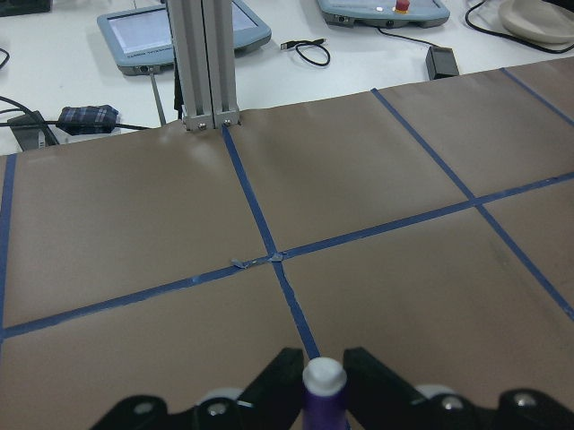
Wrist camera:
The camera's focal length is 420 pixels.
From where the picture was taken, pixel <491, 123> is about 57.9 centimeters away.
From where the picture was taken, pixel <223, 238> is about 42.4 centimeters away.
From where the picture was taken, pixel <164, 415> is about 9.7 centimeters away.
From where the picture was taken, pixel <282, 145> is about 52.4 centimeters away.
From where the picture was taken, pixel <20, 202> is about 44.2 centimeters away.
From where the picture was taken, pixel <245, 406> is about 10.1 centimeters away.
